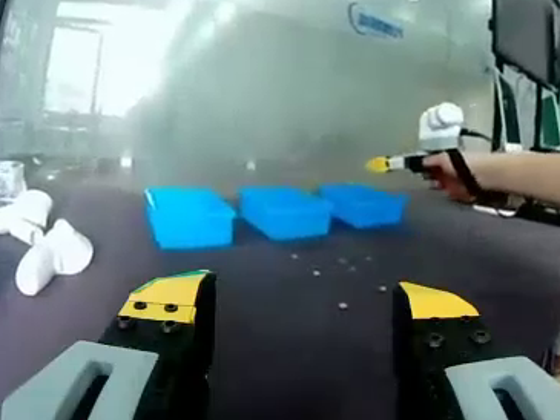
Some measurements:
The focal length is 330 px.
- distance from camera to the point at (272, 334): 29.1 cm
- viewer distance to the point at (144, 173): 70.0 cm
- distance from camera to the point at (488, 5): 111.7 cm
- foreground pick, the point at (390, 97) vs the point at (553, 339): The point at (553, 339)
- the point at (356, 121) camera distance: 90.7 cm
